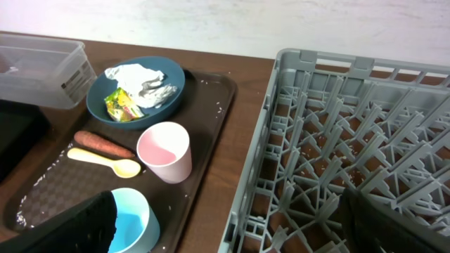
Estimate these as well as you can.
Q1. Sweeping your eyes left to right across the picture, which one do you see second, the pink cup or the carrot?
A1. the pink cup

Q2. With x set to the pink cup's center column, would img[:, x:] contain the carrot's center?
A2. no

